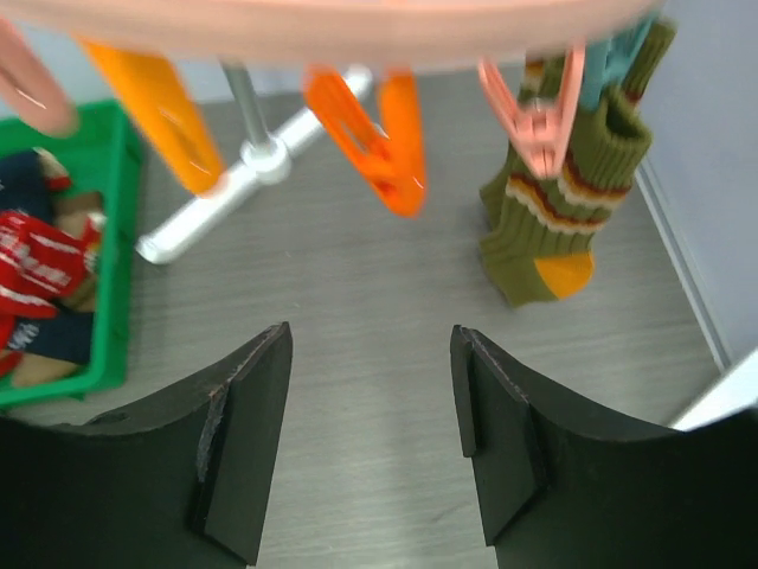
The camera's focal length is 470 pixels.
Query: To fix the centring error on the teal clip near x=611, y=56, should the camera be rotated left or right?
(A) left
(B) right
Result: B
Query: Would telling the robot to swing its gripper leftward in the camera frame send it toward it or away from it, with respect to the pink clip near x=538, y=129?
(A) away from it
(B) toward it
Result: A
